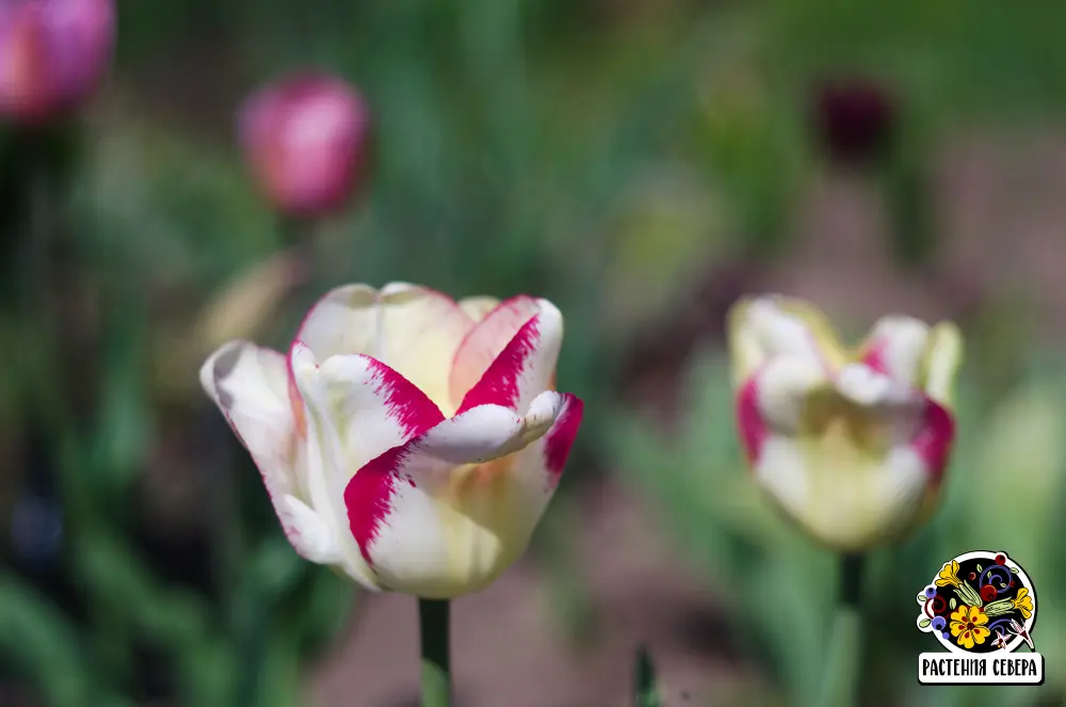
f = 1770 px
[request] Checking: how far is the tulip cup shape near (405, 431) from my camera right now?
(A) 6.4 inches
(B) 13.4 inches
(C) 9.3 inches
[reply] (B)
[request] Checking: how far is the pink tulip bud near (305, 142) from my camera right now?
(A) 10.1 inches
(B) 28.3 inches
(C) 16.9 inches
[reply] (B)
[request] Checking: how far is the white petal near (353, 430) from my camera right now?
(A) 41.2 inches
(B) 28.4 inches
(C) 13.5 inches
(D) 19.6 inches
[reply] (C)
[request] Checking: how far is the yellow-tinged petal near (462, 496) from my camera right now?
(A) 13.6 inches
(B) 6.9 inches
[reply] (A)
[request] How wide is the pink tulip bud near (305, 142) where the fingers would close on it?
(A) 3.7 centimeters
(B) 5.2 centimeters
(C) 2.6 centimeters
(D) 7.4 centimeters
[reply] (B)
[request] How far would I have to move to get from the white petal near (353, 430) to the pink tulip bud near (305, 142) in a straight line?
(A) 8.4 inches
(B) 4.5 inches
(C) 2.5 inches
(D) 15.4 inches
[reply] (D)
